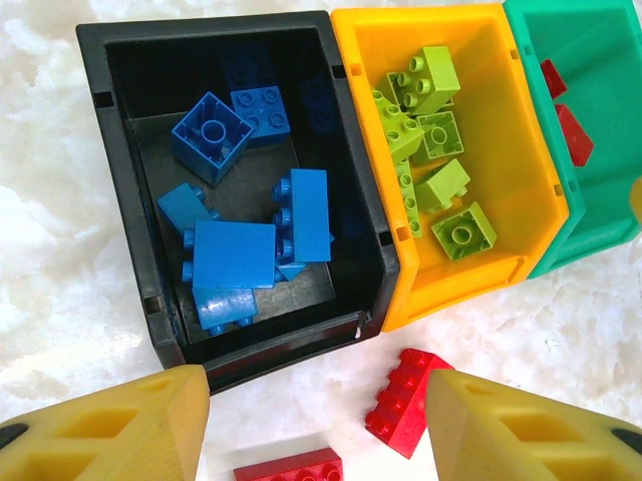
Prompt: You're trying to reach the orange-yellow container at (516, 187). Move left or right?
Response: Right

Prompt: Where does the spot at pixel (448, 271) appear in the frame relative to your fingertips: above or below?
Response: Above

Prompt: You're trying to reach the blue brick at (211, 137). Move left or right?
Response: Left

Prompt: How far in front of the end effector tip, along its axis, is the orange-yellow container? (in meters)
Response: 0.180 m

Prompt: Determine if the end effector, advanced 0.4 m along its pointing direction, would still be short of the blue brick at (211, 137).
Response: No

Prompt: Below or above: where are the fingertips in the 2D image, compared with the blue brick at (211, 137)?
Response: Below

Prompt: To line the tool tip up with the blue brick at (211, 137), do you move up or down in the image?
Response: Up

